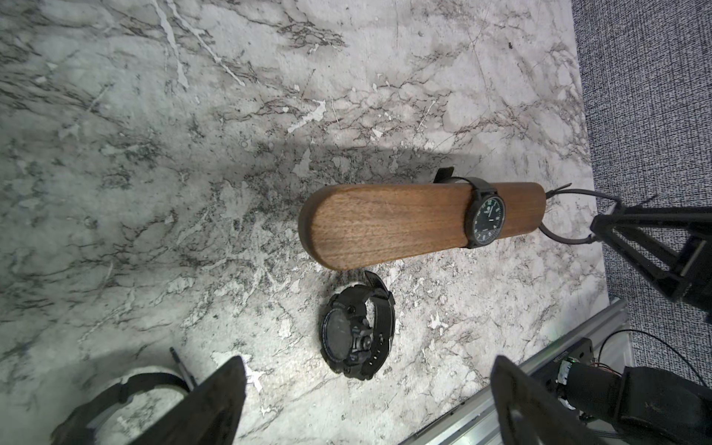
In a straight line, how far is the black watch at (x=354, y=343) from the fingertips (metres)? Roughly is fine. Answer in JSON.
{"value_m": 0.09}
